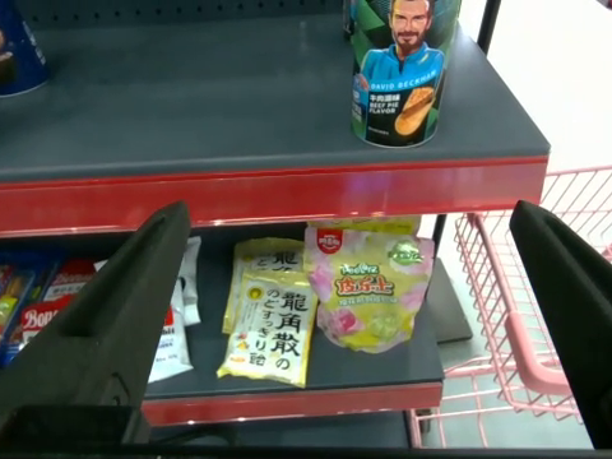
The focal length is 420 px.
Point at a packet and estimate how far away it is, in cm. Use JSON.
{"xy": [366, 267], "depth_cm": 56.5}
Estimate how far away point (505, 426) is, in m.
0.976
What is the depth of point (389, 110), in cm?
28.2
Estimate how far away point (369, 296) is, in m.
0.592
